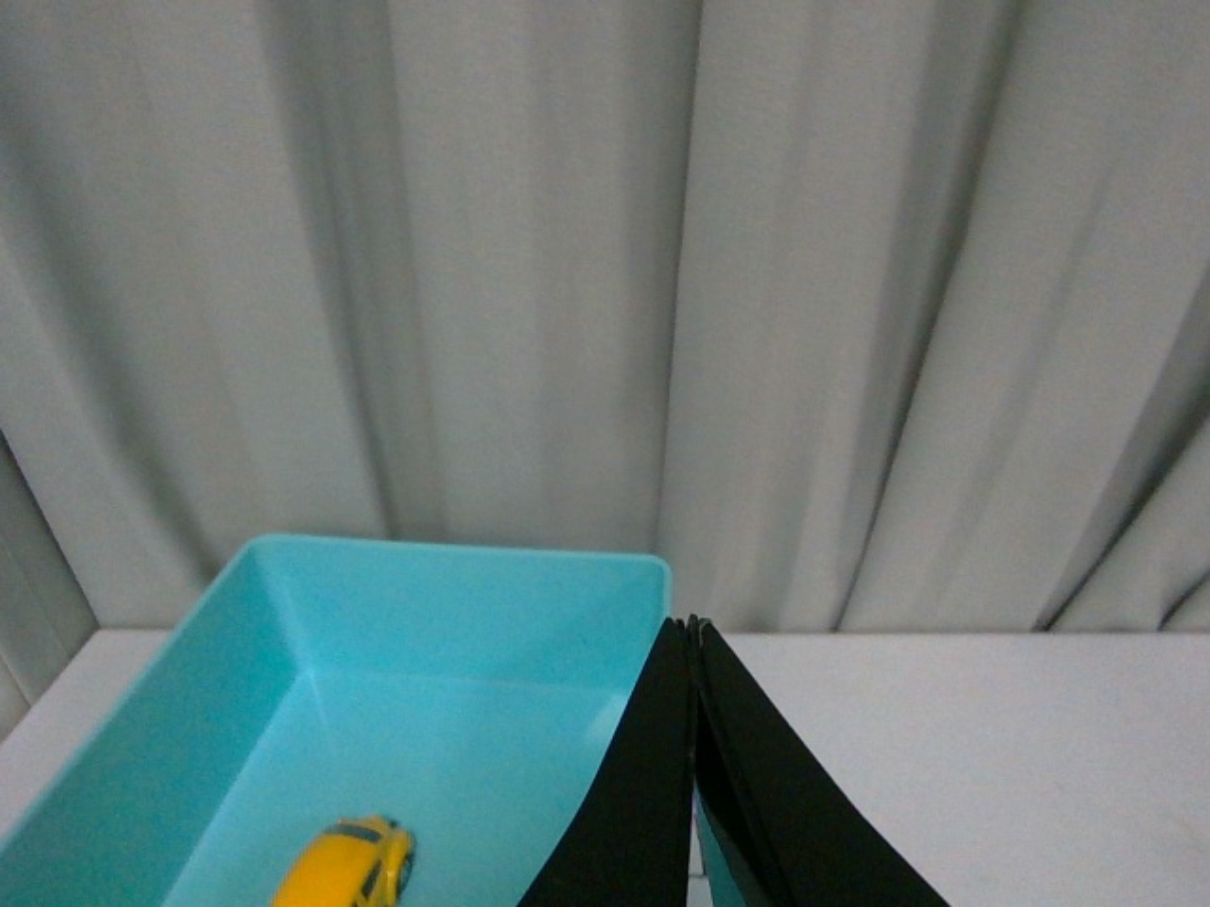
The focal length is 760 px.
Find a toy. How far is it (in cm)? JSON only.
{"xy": [360, 860], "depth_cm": 33.7}
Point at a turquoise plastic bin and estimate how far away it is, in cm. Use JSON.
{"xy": [439, 688], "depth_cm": 47.4}
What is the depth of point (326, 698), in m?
0.468
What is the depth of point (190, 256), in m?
0.367
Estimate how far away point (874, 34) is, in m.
0.302
